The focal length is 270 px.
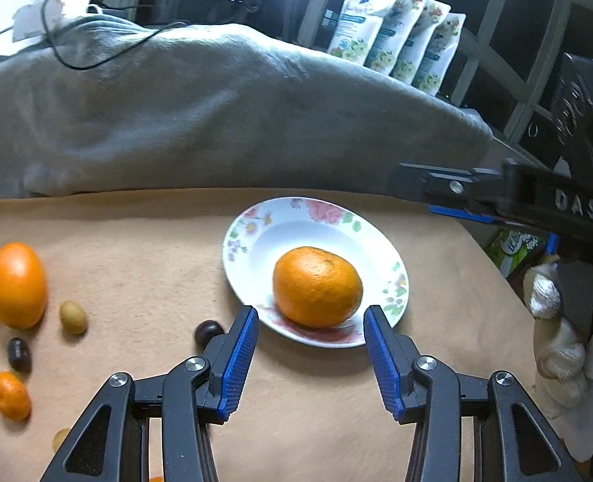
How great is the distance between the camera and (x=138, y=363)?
0.156m

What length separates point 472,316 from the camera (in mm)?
275

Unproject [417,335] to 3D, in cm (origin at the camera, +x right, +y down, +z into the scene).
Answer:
(11.8, 9.3, 23.7)

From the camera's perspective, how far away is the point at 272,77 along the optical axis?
0.214 metres

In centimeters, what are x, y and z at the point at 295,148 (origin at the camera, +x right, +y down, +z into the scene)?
(-0.1, -9.7, 27.5)

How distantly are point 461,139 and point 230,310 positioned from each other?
40.7 cm

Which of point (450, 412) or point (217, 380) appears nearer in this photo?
point (450, 412)

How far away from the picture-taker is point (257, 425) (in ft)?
0.491

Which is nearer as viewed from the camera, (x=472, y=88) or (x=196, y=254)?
(x=196, y=254)

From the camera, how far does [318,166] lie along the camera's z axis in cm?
30.6

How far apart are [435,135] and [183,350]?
1.300 feet

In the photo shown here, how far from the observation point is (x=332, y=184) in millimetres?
336

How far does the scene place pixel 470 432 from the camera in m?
0.160

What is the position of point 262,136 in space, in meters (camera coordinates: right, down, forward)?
(-0.034, -0.101, 0.249)

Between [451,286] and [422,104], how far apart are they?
241mm

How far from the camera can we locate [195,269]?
0.758 feet

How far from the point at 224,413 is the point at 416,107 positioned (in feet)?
1.180

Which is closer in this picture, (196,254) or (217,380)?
(217,380)

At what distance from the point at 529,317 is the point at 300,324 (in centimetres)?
38.1

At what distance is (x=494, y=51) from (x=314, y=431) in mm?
1765

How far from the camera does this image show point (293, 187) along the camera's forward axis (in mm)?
314

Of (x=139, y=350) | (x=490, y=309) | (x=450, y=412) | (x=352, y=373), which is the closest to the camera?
(x=450, y=412)

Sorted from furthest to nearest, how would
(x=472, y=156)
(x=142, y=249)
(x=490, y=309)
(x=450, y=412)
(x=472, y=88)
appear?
(x=472, y=88)
(x=472, y=156)
(x=490, y=309)
(x=142, y=249)
(x=450, y=412)
